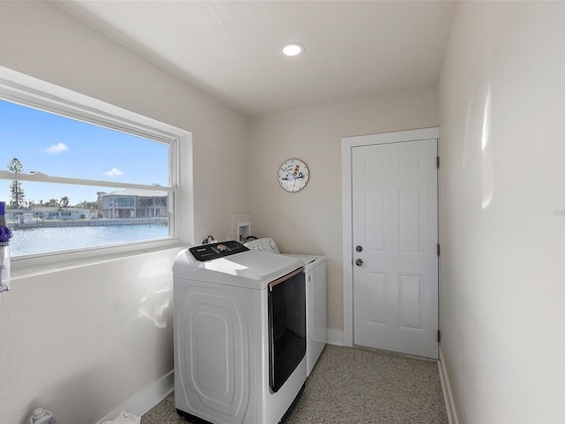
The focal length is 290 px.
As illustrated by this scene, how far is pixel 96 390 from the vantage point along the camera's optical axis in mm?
1649

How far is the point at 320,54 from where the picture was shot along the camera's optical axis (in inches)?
79.0

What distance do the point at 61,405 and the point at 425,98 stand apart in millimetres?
3414

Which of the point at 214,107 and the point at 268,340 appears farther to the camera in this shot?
the point at 214,107

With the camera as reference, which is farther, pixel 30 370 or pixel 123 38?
pixel 123 38

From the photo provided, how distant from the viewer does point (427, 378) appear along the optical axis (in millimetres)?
2357

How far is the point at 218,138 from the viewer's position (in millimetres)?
2791

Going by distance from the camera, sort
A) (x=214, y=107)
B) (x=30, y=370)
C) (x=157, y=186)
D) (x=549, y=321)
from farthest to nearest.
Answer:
(x=214, y=107)
(x=157, y=186)
(x=30, y=370)
(x=549, y=321)

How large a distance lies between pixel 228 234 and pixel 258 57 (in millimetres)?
1661

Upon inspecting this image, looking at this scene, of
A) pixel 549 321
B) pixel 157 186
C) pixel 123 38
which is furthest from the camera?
pixel 157 186

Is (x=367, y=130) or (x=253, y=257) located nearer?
(x=253, y=257)

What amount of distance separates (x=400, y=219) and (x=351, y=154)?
2.59ft

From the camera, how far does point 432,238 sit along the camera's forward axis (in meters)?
2.63

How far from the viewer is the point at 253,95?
106 inches

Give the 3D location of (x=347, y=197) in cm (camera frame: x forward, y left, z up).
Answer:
(288, -64, 15)

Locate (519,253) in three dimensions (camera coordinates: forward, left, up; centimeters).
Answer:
(76, -61, -11)

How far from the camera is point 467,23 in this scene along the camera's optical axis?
133 cm

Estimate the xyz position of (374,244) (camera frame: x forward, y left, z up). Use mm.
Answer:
(2815, -894, -320)

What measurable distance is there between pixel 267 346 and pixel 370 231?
1.62 m

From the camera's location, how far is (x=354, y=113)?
9.42ft

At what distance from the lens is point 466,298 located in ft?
4.75

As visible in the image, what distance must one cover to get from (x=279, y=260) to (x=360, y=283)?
122 cm

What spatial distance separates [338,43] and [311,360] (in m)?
2.41
